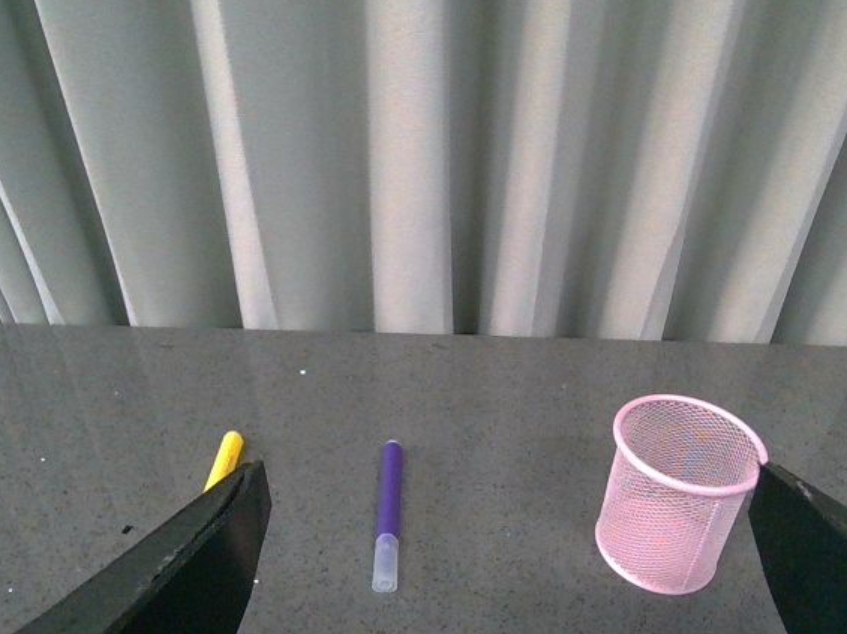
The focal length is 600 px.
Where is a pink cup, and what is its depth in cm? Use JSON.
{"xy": [682, 493], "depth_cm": 31.9}
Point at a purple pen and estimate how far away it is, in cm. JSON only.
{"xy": [389, 496], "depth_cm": 43.2}
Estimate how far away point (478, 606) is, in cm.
36.6
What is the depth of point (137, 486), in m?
0.445
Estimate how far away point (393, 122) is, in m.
0.538
